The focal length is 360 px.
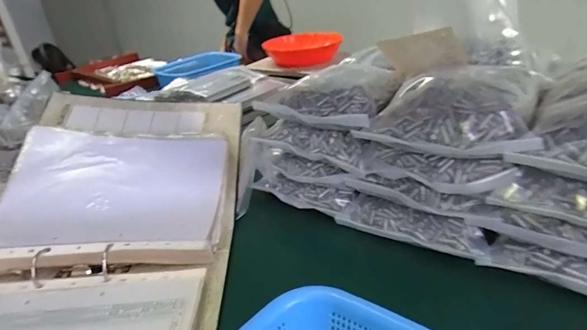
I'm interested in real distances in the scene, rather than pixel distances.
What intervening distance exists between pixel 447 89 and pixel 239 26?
1.056 m

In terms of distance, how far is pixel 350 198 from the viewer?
527 millimetres

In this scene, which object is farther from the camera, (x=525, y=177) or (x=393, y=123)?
(x=393, y=123)

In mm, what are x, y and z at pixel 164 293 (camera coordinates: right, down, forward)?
(-142, 142, 391)

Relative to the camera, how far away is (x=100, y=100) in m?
0.700

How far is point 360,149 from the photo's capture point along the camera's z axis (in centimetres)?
47.8

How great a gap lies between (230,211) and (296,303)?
0.840 feet

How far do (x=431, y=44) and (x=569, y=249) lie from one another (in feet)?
0.931

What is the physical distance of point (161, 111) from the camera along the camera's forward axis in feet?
2.255

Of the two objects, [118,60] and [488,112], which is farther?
[118,60]

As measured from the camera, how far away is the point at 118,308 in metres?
0.378

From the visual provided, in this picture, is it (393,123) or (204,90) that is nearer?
(393,123)

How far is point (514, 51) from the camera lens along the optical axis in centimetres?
46.4

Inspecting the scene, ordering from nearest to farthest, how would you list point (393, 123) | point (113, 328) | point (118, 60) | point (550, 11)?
point (113, 328)
point (393, 123)
point (550, 11)
point (118, 60)

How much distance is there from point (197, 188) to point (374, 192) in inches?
10.05

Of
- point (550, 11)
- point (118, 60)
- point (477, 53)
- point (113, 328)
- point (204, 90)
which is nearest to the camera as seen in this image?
point (113, 328)

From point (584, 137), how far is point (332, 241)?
12.36 inches

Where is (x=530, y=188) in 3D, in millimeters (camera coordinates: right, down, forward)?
(237, 24, 355)

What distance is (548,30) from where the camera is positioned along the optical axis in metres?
0.562

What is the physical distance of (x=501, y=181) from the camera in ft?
1.226

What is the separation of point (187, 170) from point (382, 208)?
0.976 ft

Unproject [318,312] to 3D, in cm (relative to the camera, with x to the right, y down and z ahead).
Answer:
(2.1, 12.5, 30.2)

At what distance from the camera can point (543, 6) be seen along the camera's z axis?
545 mm
